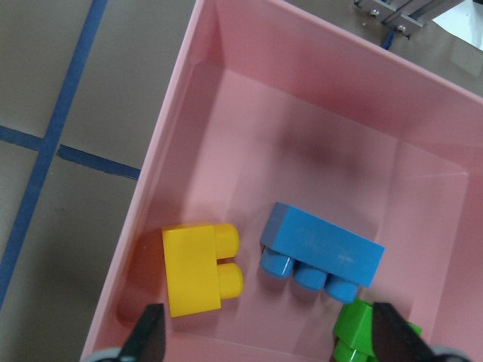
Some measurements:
Before I pick it up, is the blue brick seen at (x=324, y=253) wider than 8 centimeters? Reply YES or NO. Answer: NO
3 centimeters of clearance, enough for the yellow brick seen at (x=195, y=272)? Reply YES or NO. Answer: NO
Guess how far the yellow brick seen at (x=195, y=272) is from the lens. Round it. Answer: 26 centimeters
distance from the yellow brick seen at (x=195, y=272) to the green brick seen at (x=362, y=328)? Round it. Answer: 15 centimeters
